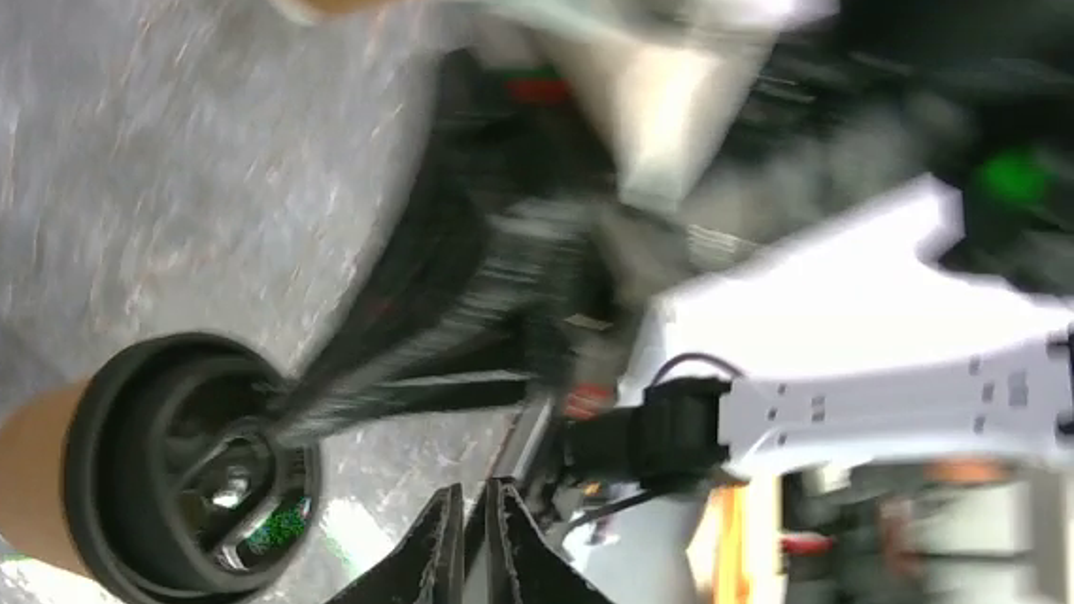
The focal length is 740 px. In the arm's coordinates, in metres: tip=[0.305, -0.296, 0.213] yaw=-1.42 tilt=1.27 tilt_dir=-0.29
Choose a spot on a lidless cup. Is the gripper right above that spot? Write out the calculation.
Lidless cup: pixel (140, 480)
Where the gripper would land: (186, 510)
Gap right in the picture ≈ -0.013 m
Gap up in the picture ≈ 0.008 m
Picture right, in the arm's axes = (cos(yaw), sin(yaw)) = (cos(-1.42), sin(-1.42)) = (0.150, -0.989)
Picture up, in the arm's axes = (-sin(yaw), cos(yaw)) = (0.989, 0.150)
Move = gap right · picture right + gap up · picture up = -0.013 · (0.150, -0.989) + 0.008 · (0.989, 0.150) = (0.006, 0.014) m
Target = tip + move = (0.305, -0.296) + (0.006, 0.014) = (0.311, -0.282) m
Length of the move = √(0.006² + 0.014²) = 0.015 m
Lined up (within 0.02 m)? 0.015 < 0.02, so yes
